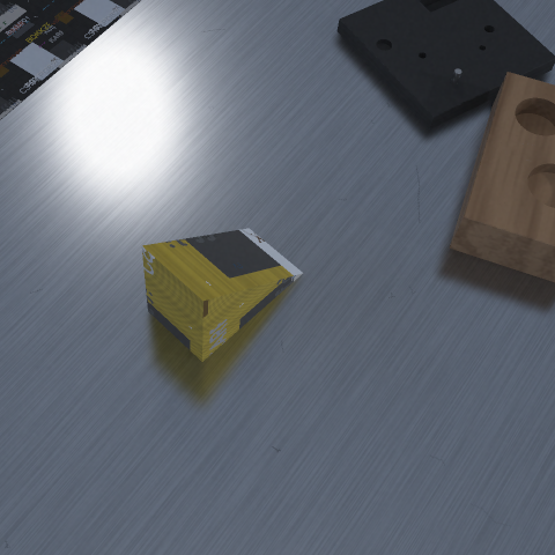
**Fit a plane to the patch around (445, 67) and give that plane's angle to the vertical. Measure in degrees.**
90°

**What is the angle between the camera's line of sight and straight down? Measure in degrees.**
32°

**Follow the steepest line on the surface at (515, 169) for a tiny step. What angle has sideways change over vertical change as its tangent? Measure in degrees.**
90°

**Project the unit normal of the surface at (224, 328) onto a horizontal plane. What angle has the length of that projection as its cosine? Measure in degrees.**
0°

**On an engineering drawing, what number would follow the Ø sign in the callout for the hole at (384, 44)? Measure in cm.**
1.1 cm

